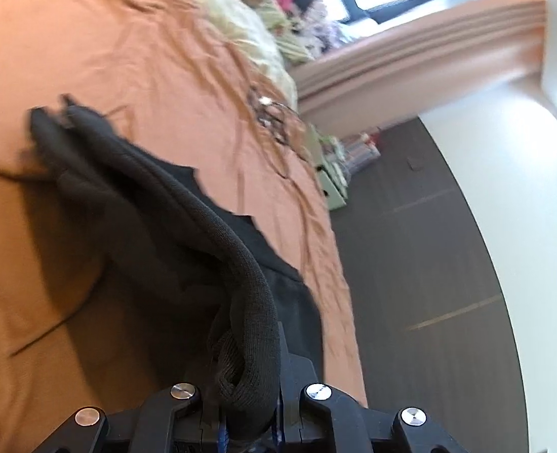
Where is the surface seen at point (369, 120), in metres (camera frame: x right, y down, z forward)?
(0.601, -0.686, 1.889)

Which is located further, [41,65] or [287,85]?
[287,85]

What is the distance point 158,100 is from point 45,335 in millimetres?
373

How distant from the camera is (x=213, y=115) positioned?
1.903ft

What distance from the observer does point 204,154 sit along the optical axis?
48.7 cm

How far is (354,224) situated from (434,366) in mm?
992

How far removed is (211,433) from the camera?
6.3 cm

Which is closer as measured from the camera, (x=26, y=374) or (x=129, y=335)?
(x=26, y=374)

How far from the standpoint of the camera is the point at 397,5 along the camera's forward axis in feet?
5.210

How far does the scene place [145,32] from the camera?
45.0cm

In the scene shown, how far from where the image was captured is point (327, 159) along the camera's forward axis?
69.63 inches

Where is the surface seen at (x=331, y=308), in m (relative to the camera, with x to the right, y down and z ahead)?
(0.143, 0.215, 0.798)

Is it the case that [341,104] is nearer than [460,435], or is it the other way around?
[460,435]

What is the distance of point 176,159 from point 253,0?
1.285m

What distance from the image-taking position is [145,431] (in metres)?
0.055

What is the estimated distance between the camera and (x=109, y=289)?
229 mm

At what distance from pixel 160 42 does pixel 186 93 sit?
126mm

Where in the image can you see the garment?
[154, 212]
